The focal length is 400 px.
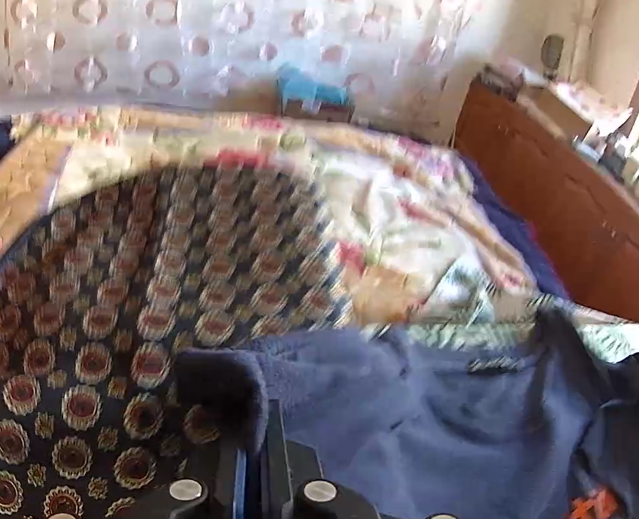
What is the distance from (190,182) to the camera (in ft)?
0.691

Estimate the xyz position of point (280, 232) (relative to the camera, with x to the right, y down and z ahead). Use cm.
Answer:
(-1.9, -1.4, 19.8)

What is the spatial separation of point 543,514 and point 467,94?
215.2 cm

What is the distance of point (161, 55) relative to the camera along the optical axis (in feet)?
4.845

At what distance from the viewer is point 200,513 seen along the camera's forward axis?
65 mm

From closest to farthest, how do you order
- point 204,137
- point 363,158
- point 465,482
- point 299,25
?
point 465,482 < point 204,137 < point 363,158 < point 299,25

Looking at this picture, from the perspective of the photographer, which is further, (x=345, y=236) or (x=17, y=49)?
(x=17, y=49)

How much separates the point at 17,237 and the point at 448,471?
0.269 meters

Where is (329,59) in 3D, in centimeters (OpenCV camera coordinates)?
(7.7, -91.1, 168.0)

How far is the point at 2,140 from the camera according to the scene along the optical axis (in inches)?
26.46

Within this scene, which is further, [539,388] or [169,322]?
[539,388]

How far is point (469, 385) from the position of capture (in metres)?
0.254

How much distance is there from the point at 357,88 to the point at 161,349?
6.114 ft

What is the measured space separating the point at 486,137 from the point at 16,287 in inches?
81.08

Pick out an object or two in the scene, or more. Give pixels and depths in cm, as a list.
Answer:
- dark medallion-patterned cloth [108, 346]: 12.9 cm
- small navy T-shirt [447, 431]: 21.5 cm

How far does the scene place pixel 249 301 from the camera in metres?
0.165

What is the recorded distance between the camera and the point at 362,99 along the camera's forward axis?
1818 millimetres

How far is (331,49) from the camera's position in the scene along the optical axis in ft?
5.421
